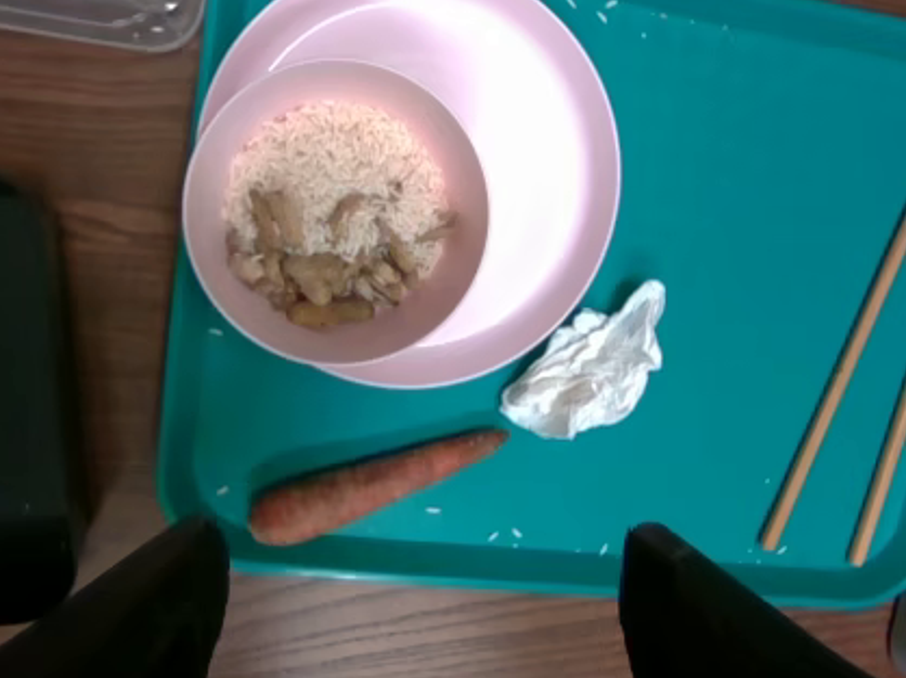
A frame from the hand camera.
Prompt: Would you say the white tissue near (577, 393) is left or right of the gripper? Return JSON.
Response: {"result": "right"}

Prompt: Estimate the sideways and vertical offset of the wide pale pink bowl near (345, 81) from the gripper's line of sight. [centimeters] Return JSON. Use signs: + is right and up.
Response: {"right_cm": -3.3, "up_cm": 2.7}

Prompt: Quick one: lateral offset from the jaws to the carrot near (302, 507)? [centimeters] Return JSON. Positive means right.
Response: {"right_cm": -5.7}

